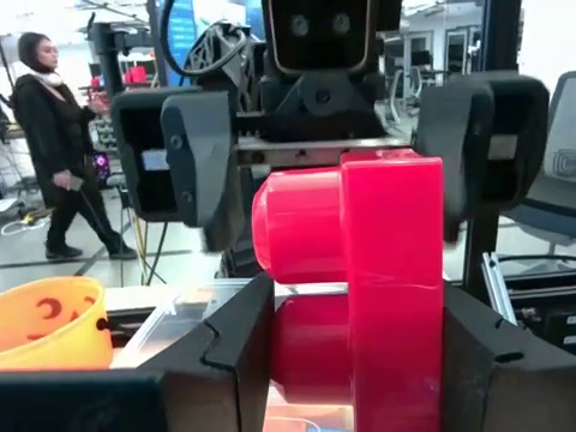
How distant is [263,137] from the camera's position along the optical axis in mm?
182

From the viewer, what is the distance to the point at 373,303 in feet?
0.242

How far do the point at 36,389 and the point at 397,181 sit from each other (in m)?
0.059

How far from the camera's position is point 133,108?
16.9 cm

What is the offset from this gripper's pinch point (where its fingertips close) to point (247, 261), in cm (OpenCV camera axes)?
(-7.1, 4.4, 44.5)

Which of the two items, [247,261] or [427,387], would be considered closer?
[427,387]

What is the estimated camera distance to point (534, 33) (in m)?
3.132

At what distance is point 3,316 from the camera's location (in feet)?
1.759

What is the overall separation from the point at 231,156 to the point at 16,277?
12.443 ft

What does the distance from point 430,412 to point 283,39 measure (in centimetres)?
15.7

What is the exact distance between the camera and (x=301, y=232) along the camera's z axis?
3.21 inches

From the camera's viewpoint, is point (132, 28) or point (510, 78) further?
point (132, 28)

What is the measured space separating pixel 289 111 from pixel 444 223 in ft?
0.317

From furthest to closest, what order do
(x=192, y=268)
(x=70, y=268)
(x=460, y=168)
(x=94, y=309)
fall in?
(x=70, y=268) > (x=192, y=268) > (x=94, y=309) > (x=460, y=168)

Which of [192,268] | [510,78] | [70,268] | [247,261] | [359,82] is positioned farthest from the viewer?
[70,268]

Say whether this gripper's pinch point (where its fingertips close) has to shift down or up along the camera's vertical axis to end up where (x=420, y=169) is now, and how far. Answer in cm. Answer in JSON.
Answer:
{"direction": "up", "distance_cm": 2.8}

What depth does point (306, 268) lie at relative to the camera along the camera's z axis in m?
0.085

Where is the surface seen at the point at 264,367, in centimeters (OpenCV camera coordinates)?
(-0.5, 3.5, 9.0)

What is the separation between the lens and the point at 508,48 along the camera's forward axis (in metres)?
0.486

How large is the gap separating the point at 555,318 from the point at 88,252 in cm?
364.8

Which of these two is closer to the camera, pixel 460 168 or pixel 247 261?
pixel 460 168

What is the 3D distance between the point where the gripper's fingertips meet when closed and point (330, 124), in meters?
0.091

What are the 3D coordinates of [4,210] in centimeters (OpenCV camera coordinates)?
(-333.1, -6.2, 464.4)

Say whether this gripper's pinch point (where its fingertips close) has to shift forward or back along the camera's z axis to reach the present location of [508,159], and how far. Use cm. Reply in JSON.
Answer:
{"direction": "forward", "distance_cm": 6.2}

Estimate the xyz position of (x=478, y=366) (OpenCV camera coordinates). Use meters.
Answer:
(0.033, 0.026, 0.066)

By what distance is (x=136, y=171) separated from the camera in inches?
7.01

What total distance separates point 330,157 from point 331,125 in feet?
0.050
